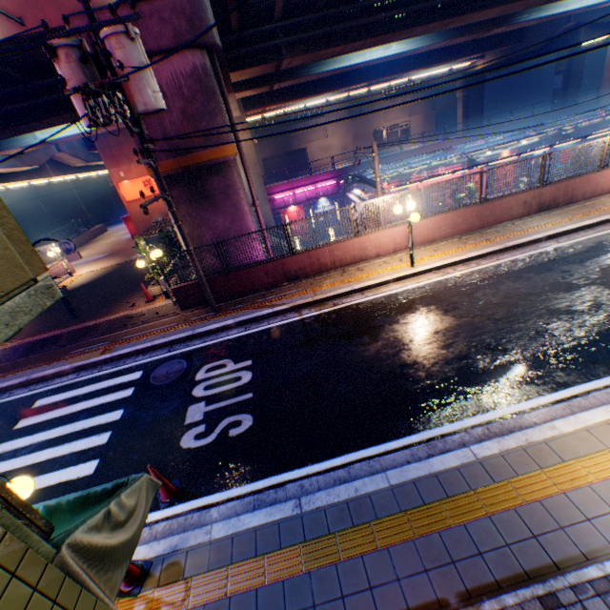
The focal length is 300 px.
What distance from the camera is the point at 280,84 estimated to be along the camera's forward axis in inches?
732

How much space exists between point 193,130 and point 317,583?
1236cm

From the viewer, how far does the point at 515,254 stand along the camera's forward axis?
10297 millimetres

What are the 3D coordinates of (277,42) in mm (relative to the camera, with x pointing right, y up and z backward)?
(-1147, 11085, -12875)

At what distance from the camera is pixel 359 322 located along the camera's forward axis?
29.0 ft

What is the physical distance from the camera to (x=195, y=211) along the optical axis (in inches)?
464

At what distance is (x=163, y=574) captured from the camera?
4.21 metres

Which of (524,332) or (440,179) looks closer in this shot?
(524,332)

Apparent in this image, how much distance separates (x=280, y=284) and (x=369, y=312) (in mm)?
4066

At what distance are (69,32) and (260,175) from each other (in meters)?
20.9

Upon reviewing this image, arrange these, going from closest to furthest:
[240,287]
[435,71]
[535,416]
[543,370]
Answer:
1. [535,416]
2. [543,370]
3. [240,287]
4. [435,71]

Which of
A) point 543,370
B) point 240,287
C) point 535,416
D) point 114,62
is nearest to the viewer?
point 535,416

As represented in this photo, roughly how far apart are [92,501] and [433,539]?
3.89 m

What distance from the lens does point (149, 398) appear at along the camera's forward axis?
7.97 metres

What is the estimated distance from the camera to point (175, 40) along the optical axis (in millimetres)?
9406

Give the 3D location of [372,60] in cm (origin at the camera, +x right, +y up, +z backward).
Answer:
(408, 1484, -1852)

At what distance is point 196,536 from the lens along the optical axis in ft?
14.9

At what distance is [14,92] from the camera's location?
12320 millimetres

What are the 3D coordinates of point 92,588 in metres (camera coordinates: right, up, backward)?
(-1.13, -1.51, -1.63)

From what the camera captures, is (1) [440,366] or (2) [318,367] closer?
(1) [440,366]

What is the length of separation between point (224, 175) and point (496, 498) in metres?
11.8

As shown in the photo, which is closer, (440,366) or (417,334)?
(440,366)

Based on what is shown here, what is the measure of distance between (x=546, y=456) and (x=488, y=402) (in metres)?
1.28
